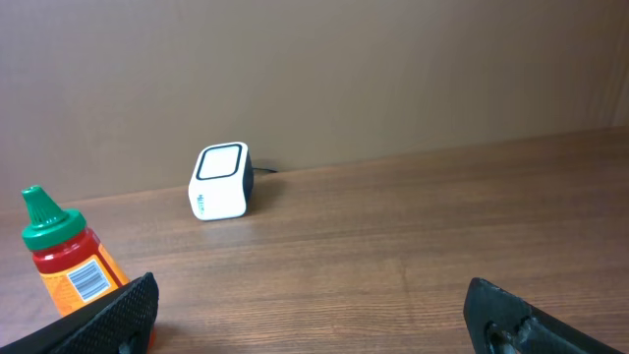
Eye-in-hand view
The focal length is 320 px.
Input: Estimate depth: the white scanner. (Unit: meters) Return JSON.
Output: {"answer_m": 0.50}
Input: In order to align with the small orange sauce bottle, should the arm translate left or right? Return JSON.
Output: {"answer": "left"}
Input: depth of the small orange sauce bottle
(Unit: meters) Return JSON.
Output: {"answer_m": 0.16}
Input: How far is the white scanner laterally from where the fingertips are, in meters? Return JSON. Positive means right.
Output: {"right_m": -0.14}
